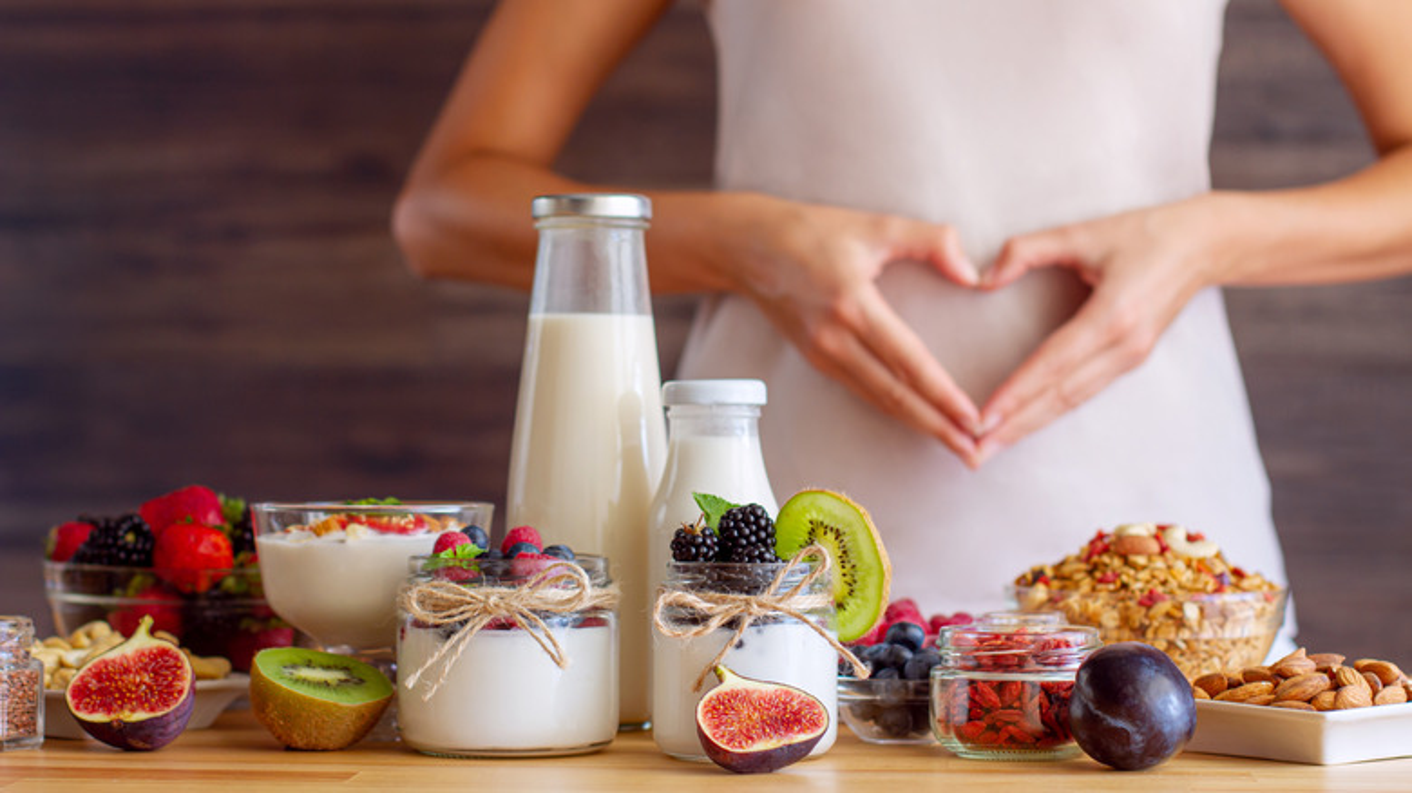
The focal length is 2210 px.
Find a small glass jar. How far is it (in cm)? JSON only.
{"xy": [507, 668], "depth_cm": 97.6}
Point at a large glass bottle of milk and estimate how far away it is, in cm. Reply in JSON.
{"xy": [592, 404], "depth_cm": 107.8}
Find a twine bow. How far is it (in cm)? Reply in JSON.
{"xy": [500, 607], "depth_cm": 97.0}
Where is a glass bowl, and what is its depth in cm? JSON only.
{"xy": [1175, 621], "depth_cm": 113.9}
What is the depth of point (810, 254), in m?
1.377
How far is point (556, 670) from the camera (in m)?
0.982
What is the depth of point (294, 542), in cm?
105.1
